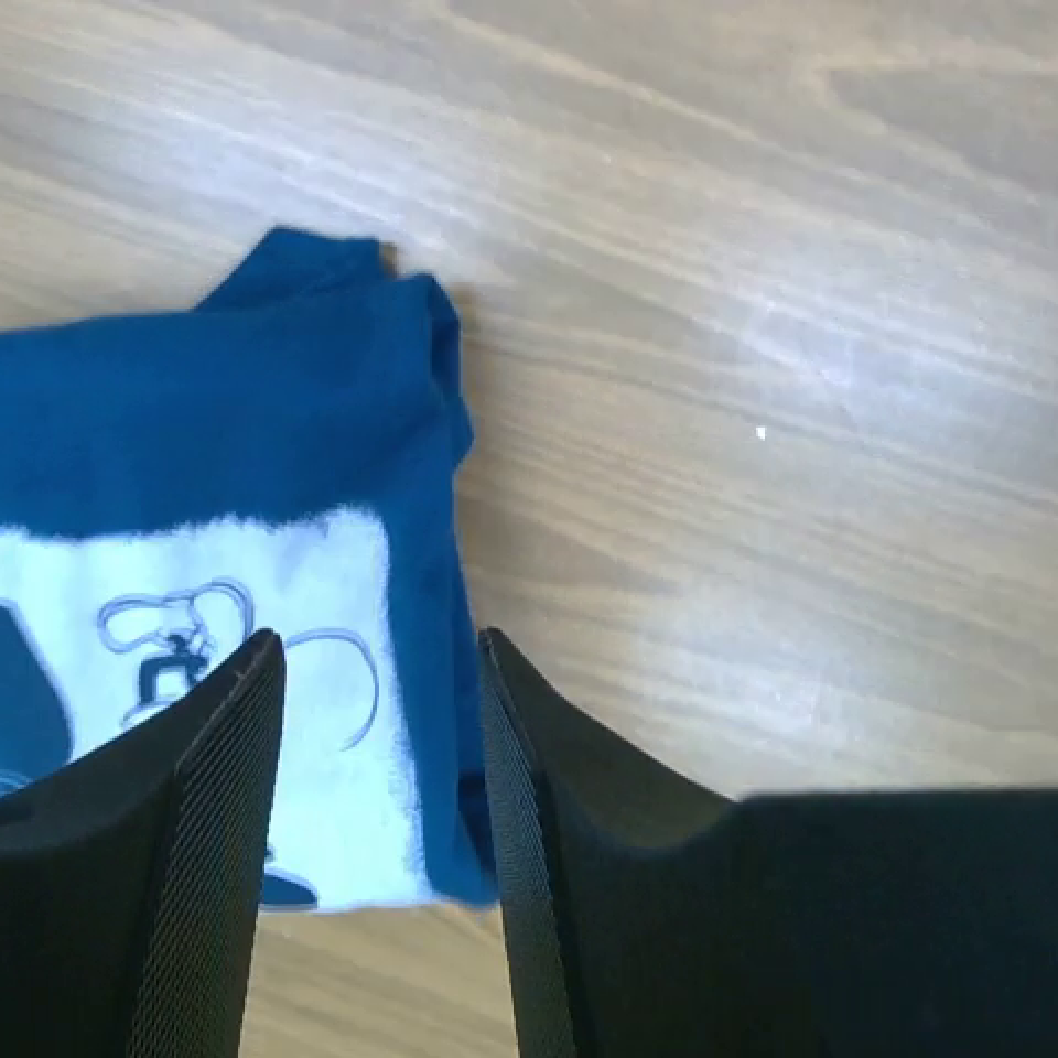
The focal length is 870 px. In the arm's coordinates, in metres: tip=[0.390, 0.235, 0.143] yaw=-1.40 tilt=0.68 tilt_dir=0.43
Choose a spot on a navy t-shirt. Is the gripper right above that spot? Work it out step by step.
Navy t-shirt: at (144, 441)
Spot straight below the gripper: (454, 537)
Offset right in the picture ≈ -0.093 m
Offset up in the picture ≈ 0.023 m
Picture right, in the arm's axes = (cos(yaw), sin(yaw)) = (cos(-1.40), sin(-1.40)) = (0.170, -0.985)
Picture up, in the arm's axes = (-sin(yaw), cos(yaw)) = (0.985, 0.170)
Move = offset right × picture right + offset up × picture up = -0.093 × (0.170, -0.985) + 0.023 × (0.985, 0.170) = (0.007, 0.096) m
Target = tip + move = (0.390, 0.235) + (0.007, 0.096) = (0.397, 0.331) m
Distance to move = √(0.007² + 0.096²) = 0.096 m
Lined up (within 0.02 m)? 0.096 ≥ 0.02, so no
